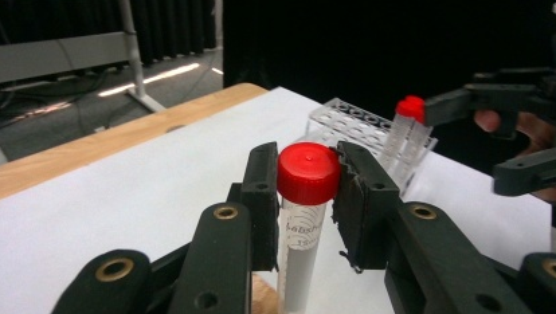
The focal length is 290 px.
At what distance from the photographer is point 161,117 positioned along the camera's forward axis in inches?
20.64

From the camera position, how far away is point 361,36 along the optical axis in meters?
1.014

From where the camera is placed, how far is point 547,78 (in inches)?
8.73

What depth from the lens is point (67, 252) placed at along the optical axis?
0.274 m

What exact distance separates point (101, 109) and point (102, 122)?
0.502 feet

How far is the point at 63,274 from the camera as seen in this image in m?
0.258

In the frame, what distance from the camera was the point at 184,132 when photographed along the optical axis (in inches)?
18.03

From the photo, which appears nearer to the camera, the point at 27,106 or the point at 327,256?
the point at 327,256

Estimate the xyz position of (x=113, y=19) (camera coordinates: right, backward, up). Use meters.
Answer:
(-1.069, -1.889, 0.895)

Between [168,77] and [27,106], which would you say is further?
[168,77]

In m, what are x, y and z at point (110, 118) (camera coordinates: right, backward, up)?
(-0.908, -1.581, 0.208)

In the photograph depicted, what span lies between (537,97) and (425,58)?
760mm

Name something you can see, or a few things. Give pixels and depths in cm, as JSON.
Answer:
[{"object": "red cap", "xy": [306, 197], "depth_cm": 9.2}, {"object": "red-capped tube", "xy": [408, 110], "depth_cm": 31.7}]

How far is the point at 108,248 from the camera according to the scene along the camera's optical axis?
11.12 inches

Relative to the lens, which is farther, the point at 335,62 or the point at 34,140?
the point at 34,140

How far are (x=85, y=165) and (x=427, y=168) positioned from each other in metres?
0.484

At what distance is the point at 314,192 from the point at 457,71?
3.106ft

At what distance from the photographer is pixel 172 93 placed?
6.257 feet
